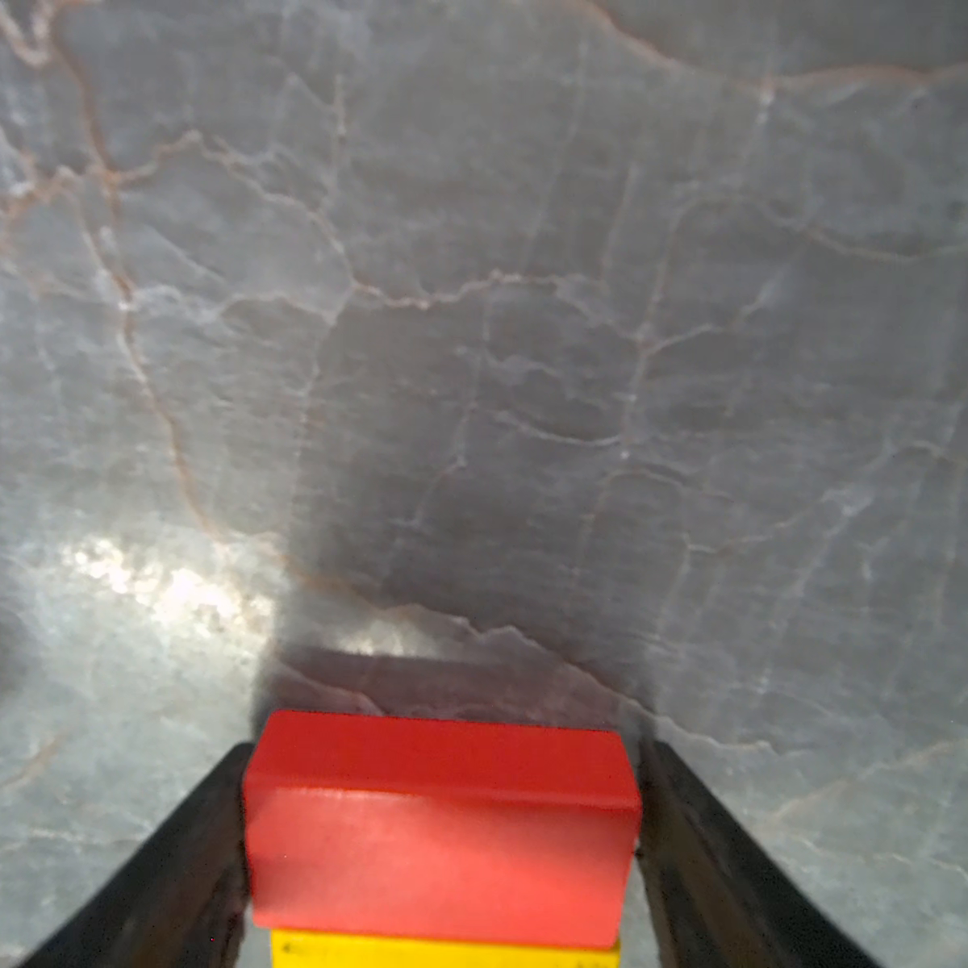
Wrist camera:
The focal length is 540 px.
Question: how far to the red brick seen at (441,829) from the fingertips
I need it in mm.
Answer: 16 mm

